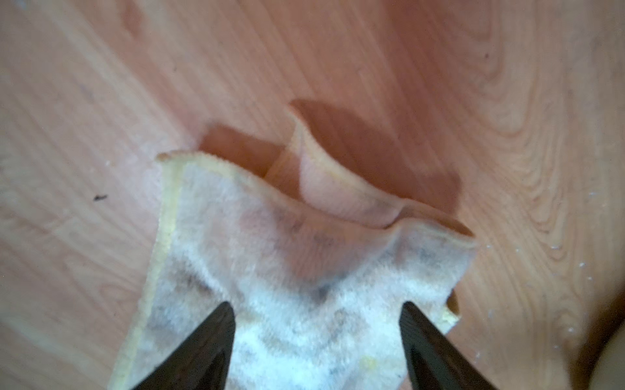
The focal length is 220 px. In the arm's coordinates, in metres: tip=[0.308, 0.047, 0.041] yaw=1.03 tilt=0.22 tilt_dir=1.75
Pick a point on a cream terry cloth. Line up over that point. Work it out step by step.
Cream terry cloth: pixel (302, 245)
Where the gripper would land: (310, 281)
Offset right in the picture ≈ -0.003 m
Offset up in the picture ≈ 0.018 m
Picture right, in the arm's axes = (cos(yaw), sin(yaw)) = (cos(1.03), sin(1.03)) = (0.515, 0.857)
Picture up, in the arm's axes = (-sin(yaw), cos(yaw)) = (-0.857, 0.515)
Move = offset right · picture right + offset up · picture up = -0.003 · (0.515, 0.857) + 0.018 · (-0.857, 0.515) = (-0.017, 0.007) m
Goal = tip + move = (0.308, 0.047) + (-0.017, 0.007) = (0.291, 0.054) m
Distance to move = √((-0.017)² + 0.007²) = 0.018 m
Lined up already (within 0.02 m)? 0.018 < 0.02, so yes
